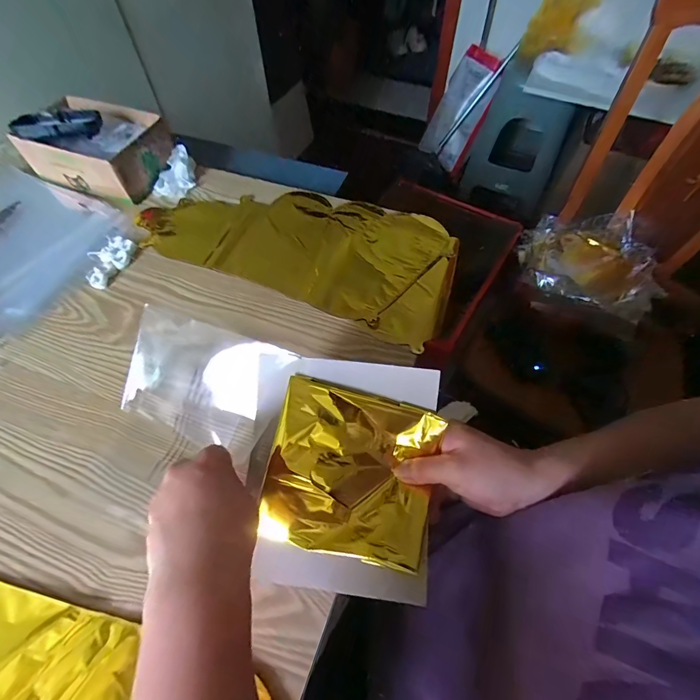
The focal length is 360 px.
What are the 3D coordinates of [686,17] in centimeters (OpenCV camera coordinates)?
(60.0, -58.9, 64.4)

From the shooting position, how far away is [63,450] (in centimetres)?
36.3

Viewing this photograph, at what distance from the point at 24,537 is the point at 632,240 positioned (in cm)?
118.6

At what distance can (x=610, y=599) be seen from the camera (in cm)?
18.6

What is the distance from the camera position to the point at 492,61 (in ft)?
5.904

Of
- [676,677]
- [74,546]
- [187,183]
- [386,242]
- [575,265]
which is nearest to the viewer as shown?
[676,677]

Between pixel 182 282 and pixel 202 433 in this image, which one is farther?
pixel 182 282

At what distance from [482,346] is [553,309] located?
16.0cm

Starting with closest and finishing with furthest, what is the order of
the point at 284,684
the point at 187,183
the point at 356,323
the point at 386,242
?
1. the point at 284,684
2. the point at 356,323
3. the point at 386,242
4. the point at 187,183

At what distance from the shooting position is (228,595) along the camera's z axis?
20.4 centimetres

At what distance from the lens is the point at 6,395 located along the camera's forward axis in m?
0.393

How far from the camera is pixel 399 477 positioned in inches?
12.39

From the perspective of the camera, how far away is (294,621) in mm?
281

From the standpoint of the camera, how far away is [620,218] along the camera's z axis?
84.4cm

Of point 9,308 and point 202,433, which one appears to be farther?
point 9,308

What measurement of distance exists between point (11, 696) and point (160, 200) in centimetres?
57.2

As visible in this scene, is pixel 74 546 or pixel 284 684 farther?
pixel 74 546

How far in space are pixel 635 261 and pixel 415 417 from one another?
2.575 feet

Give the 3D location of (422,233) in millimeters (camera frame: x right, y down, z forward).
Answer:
(103, -162, 510)

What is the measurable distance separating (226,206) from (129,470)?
38.9cm

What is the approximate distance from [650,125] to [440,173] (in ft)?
2.663

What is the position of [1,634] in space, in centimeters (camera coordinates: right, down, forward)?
(-26.6, 21.7, 28.0)

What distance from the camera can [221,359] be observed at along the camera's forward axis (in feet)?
1.142
